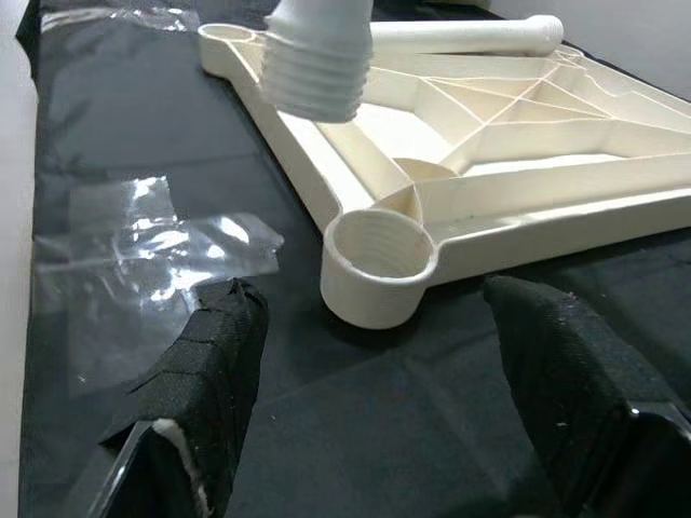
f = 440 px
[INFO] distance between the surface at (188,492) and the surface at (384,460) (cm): 11.7
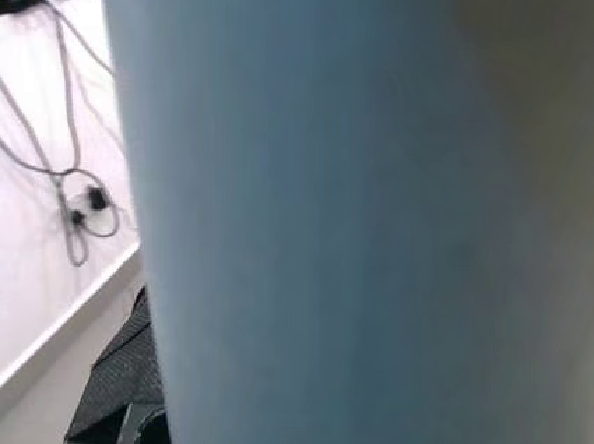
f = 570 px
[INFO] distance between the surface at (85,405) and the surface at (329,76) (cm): 5.1
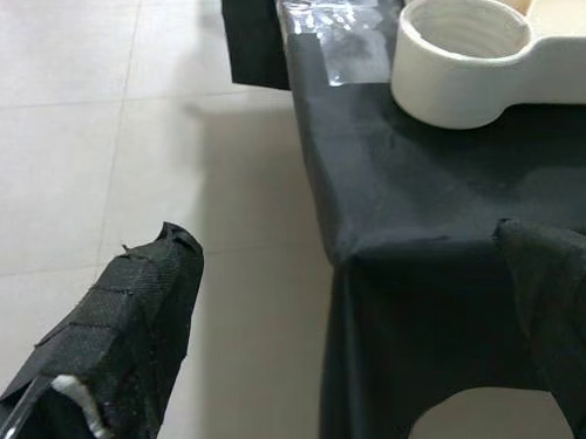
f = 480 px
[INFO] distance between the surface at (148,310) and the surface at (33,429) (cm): 2.2
